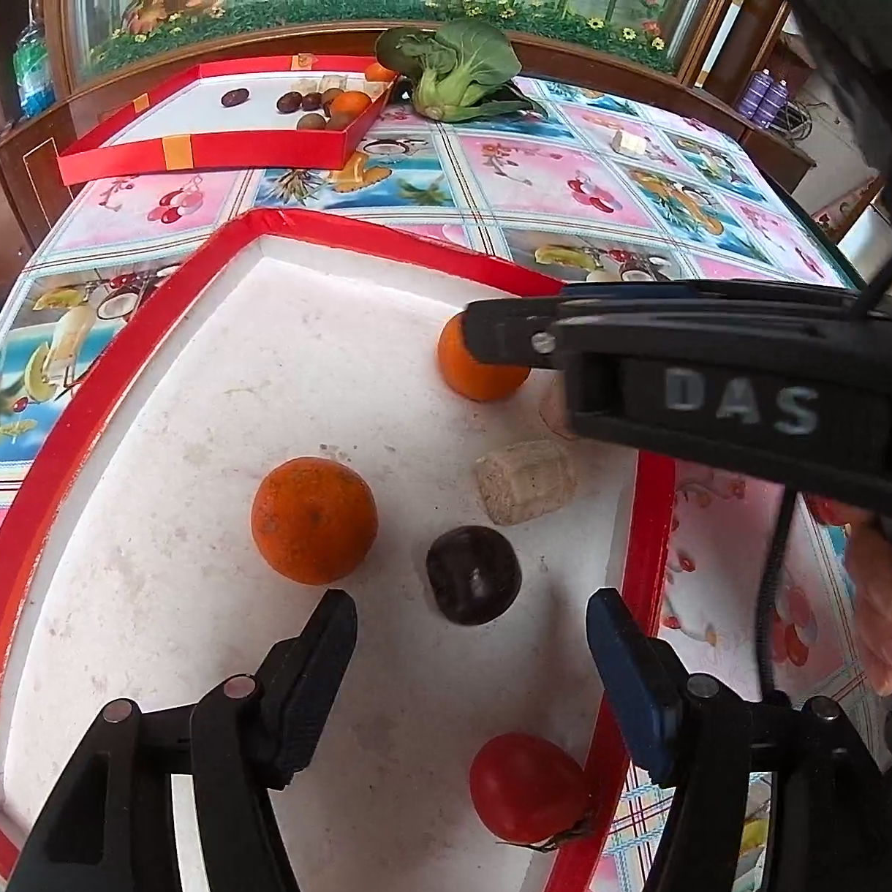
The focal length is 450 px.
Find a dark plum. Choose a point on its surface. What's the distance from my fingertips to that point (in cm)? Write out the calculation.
Where the fingertips would meet: at (470, 597), depth: about 13.1 cm
Dark plum: at (473, 575), depth: about 12.0 cm
Forward = object depth - fingertip depth = 12.0 - 13.1 = -1.1 cm
Right of the fingertips: about 0.1 cm
Down from the fingertips: about -0.9 cm
Total distance = sqrt(forward^2 + right^2 + down^2) = sqrt((-1.1)^2 + 0.1^2 + (-0.9)^2) = 1.4 cm
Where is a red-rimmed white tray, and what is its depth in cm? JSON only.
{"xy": [128, 381], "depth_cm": 13.3}
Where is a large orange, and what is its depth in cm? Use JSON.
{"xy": [314, 520], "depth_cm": 11.0}
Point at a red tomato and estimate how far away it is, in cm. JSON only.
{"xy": [530, 788], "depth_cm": 9.5}
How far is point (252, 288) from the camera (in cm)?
17.7
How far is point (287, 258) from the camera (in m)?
0.186
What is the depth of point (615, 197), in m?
0.280
